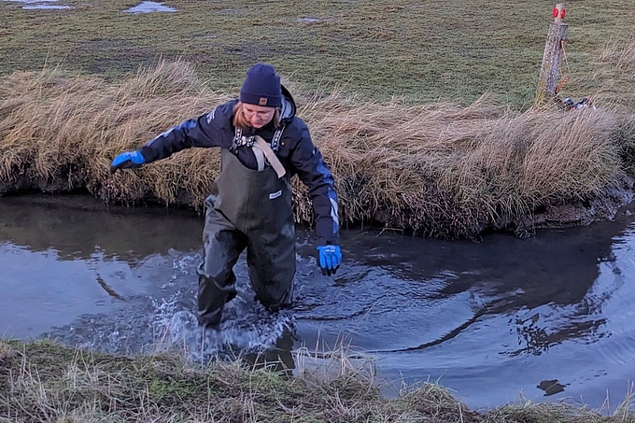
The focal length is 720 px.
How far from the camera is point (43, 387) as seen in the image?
10.4 ft

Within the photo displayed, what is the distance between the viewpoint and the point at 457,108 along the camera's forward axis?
7602 mm

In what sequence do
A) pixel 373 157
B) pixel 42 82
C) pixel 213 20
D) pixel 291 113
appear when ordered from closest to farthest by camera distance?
pixel 291 113
pixel 373 157
pixel 42 82
pixel 213 20

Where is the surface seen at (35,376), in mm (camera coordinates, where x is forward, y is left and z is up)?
(3324, 1300, -763)

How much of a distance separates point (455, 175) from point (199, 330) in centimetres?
276

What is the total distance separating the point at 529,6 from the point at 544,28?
10.1ft

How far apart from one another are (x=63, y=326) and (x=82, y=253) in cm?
120

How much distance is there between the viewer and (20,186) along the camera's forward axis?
6.68 metres

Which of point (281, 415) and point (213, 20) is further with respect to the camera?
point (213, 20)

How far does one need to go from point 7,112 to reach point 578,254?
216 inches

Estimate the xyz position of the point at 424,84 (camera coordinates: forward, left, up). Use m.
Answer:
(9.33, -1.38, 1.64)

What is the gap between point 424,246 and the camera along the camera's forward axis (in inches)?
240

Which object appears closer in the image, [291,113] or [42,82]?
[291,113]

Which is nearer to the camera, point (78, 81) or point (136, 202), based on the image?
point (136, 202)

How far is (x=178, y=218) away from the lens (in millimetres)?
6395

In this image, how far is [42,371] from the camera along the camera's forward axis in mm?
3426

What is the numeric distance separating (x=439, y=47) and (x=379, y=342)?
8.14m

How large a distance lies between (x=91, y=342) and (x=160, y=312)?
562 mm

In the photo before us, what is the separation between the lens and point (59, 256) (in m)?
5.82

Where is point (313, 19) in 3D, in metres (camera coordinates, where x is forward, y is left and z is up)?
(14.52, 0.08, 3.88)

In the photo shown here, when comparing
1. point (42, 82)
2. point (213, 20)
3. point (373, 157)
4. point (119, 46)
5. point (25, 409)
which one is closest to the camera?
point (25, 409)

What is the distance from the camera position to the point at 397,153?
645 cm

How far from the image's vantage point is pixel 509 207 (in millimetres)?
6281
